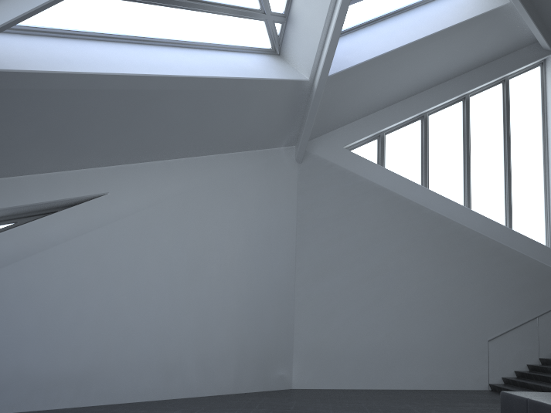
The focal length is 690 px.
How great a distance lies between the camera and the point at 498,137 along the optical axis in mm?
19451

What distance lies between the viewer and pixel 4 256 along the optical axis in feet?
34.1

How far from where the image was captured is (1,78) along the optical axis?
31.3 ft

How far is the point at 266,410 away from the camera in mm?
11319

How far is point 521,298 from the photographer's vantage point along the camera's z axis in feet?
59.2

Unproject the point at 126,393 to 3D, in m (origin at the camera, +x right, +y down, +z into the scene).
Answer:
(-2.62, 3.29, 12.05)

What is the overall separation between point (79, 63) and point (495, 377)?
42.2ft

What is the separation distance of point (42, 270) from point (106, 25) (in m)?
4.22

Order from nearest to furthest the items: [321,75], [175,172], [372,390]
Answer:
[175,172]
[321,75]
[372,390]

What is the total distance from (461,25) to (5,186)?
11628mm

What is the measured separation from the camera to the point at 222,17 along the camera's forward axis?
13.8m

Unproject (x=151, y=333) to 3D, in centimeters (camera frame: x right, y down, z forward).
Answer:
(-229, 235, 1265)

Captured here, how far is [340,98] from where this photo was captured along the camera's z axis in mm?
16798

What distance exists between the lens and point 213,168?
576 inches

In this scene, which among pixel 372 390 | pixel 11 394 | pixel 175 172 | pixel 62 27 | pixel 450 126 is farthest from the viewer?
pixel 450 126

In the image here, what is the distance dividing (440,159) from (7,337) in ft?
41.3

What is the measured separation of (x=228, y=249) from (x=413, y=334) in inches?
223

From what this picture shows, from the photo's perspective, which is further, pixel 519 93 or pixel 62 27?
pixel 519 93

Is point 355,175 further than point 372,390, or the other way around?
point 355,175

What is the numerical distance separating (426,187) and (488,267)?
8.85ft

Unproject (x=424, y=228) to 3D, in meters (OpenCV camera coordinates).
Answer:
(3.90, 0.59, 17.77)

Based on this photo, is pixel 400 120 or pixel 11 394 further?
pixel 400 120

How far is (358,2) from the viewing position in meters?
16.2
